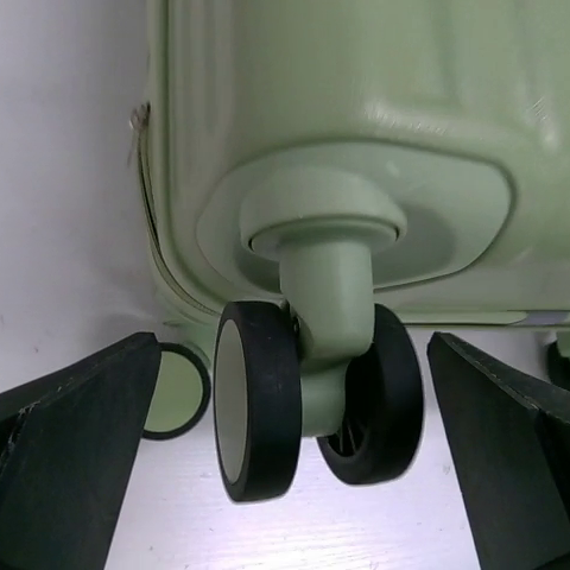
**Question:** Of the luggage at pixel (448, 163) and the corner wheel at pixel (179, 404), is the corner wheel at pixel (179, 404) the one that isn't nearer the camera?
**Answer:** Yes

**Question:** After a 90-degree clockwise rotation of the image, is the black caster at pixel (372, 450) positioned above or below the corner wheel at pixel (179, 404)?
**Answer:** Below

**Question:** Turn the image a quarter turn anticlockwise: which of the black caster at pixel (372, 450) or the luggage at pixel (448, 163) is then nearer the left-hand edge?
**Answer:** The luggage

